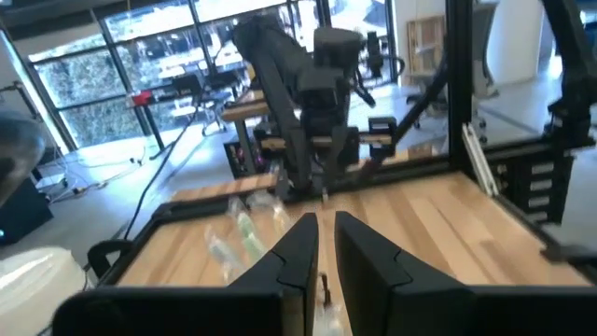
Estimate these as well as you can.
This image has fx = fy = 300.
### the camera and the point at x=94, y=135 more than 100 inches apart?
yes

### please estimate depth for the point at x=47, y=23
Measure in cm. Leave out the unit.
421.2

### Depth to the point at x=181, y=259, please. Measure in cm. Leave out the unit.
59.2

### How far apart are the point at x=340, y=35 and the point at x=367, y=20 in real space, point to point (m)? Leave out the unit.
4.356

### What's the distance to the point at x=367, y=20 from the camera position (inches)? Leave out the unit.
165.4

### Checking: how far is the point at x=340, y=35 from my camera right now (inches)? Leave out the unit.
15.6

